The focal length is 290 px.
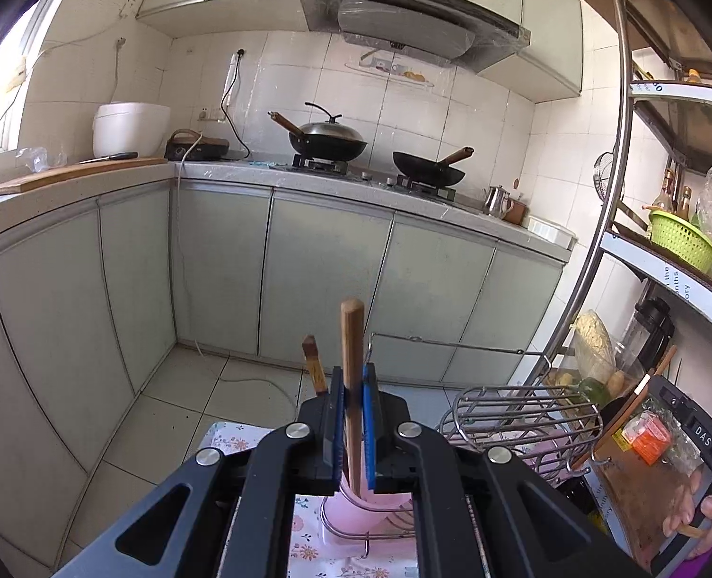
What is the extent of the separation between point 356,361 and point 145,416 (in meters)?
1.03

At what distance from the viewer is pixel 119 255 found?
610mm

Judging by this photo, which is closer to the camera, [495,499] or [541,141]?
[495,499]

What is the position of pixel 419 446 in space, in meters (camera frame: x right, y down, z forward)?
(0.018, 0.043, 0.070)

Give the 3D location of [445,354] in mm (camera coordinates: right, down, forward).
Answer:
(373, 267, 1151)

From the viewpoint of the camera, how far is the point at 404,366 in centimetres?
117.1

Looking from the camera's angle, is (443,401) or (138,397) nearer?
(138,397)

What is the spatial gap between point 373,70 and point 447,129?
1.589 feet

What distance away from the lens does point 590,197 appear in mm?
864

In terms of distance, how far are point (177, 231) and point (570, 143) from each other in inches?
67.02

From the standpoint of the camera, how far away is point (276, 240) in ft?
3.03

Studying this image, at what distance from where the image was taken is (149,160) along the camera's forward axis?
668mm

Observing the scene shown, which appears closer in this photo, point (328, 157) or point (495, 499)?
point (495, 499)

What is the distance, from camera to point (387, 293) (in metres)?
1.02

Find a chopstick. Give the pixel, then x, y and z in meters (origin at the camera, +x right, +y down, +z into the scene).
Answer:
(351,347), at (-0.002, 0.020, 0.100)

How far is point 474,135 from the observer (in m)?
1.30

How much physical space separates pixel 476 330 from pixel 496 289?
0.19m

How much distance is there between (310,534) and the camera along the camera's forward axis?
242 millimetres
